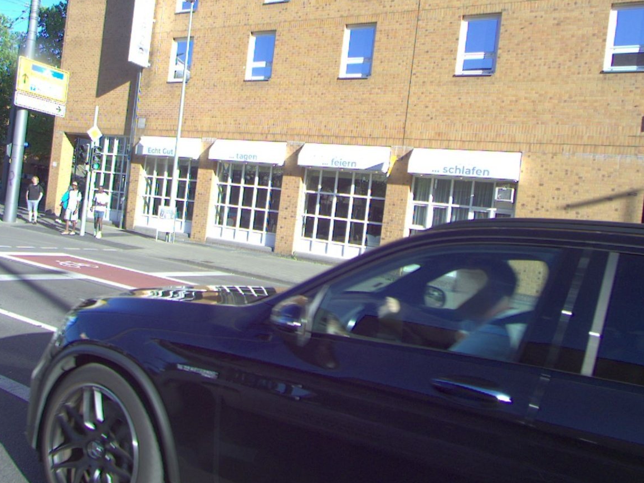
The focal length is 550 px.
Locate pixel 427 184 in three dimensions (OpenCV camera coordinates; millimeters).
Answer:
(3269, -1760, 17634)

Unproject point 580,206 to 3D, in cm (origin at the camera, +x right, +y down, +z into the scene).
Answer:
(688, -93, 1543)

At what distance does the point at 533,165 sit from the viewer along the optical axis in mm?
15919

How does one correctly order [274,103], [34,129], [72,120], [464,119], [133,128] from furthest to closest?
[34,129] > [72,120] > [133,128] > [274,103] > [464,119]

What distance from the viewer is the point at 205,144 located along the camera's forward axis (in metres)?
21.0

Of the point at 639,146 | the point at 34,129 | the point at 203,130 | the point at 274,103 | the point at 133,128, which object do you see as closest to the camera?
the point at 639,146

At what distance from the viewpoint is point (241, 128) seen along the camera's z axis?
66.4 ft

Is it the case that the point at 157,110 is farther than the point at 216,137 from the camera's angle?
Yes

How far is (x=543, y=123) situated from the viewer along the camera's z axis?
15836 mm

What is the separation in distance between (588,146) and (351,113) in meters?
7.02

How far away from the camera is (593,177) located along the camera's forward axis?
1530 cm

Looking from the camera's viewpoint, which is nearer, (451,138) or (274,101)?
(451,138)

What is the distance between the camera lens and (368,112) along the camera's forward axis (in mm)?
18099

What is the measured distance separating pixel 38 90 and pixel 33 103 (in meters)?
0.54

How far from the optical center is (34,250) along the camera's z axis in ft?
43.6

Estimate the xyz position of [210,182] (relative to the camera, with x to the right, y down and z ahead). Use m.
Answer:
(-4.30, -2.19, 20.84)

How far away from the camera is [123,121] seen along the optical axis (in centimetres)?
2312

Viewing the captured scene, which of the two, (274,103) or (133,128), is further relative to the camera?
(133,128)

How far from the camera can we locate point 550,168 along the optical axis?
15.7 m

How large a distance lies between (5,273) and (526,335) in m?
8.98

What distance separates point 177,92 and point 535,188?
1381cm

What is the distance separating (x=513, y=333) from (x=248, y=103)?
1813cm

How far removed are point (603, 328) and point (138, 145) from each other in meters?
22.2
